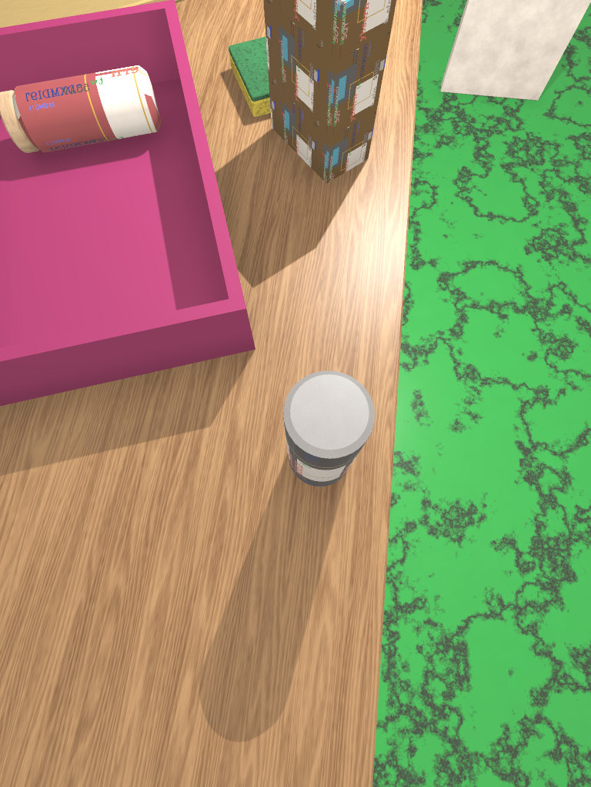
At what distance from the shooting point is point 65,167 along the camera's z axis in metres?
0.48

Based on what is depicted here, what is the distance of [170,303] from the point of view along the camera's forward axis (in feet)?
1.39

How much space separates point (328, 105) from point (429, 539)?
96.7cm

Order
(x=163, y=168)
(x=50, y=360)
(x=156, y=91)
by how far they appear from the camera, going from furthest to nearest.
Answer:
1. (x=156, y=91)
2. (x=163, y=168)
3. (x=50, y=360)

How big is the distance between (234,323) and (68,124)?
29.8 cm

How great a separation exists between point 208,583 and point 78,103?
474 mm

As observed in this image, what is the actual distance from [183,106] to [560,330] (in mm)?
1175

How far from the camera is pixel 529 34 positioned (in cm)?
136.6

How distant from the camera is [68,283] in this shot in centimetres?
43.1

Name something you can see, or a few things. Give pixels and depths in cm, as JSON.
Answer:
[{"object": "jar", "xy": [80, 110], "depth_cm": 44.1}]

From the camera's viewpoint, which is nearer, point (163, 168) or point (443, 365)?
point (163, 168)

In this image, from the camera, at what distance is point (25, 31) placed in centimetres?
44.7

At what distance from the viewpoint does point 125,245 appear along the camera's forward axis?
446mm

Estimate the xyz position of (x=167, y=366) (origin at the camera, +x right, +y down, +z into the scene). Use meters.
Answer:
(-0.117, -0.024, 0.400)

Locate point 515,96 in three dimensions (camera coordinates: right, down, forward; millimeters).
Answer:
(779, -1051, 1548)

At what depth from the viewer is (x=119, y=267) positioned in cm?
43.7

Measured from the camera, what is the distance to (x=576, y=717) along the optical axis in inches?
37.53

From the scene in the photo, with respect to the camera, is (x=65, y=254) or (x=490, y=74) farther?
(x=490, y=74)
